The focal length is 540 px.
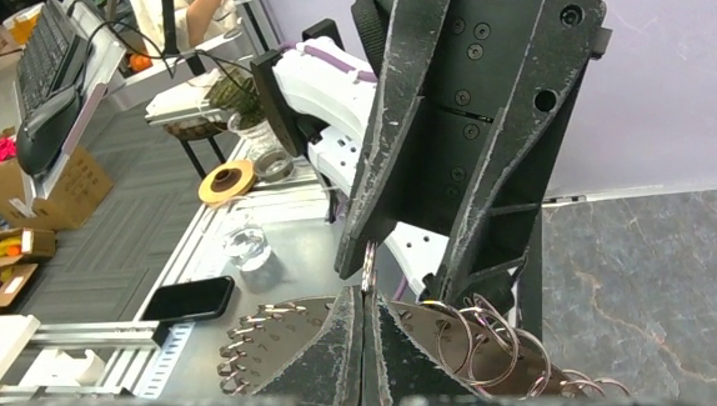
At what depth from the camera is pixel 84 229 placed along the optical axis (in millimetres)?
2790

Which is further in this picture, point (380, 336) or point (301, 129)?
point (301, 129)

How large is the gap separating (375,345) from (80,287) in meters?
2.63

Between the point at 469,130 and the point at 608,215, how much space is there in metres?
0.58

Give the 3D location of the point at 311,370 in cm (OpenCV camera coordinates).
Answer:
(-0.8, 2.8, 8.9)

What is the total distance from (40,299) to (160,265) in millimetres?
620

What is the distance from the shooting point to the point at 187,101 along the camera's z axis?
4.453ft

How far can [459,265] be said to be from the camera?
15.8 centimetres

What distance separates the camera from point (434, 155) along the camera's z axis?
0.711ft

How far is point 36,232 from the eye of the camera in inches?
105.02

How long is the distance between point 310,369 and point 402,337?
23 mm

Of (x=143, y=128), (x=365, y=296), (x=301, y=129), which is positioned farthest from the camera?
(x=143, y=128)

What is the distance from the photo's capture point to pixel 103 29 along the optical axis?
1.925 feet

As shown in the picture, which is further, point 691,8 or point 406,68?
point 691,8

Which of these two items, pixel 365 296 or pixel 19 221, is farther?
pixel 19 221

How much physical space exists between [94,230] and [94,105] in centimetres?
245.8

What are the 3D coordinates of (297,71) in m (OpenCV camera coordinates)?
(-0.053, -0.115, 0.486)

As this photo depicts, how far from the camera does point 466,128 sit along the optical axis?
0.21 m

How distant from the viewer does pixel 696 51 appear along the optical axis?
635 mm

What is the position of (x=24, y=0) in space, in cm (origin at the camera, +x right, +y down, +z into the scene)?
(-304.8, -184.2, 507.2)

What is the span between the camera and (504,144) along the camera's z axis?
18.1 centimetres

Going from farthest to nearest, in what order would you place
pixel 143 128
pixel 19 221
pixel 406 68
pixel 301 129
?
pixel 143 128
pixel 19 221
pixel 301 129
pixel 406 68

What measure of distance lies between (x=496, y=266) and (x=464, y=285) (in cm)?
3.8
